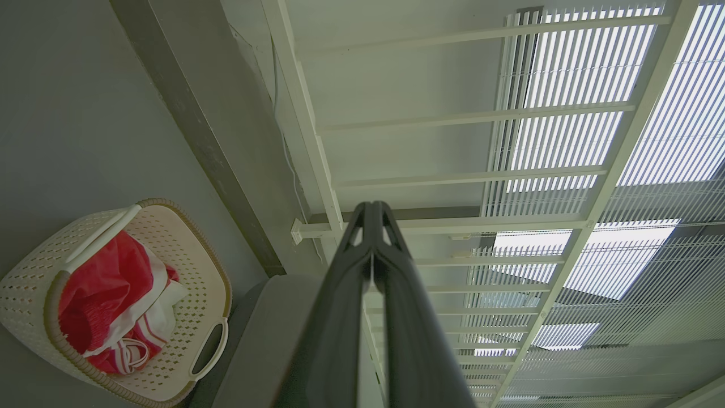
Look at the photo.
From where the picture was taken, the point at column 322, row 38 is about 81.8 centimetres away.
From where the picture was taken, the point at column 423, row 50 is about 84.1 centimetres away.
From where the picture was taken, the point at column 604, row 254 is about 120.5 centimetres away.
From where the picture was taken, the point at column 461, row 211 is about 121.6 centimetres away.
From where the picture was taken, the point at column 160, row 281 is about 45.9 centimetres away.
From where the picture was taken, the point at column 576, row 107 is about 64.3 centimetres away.
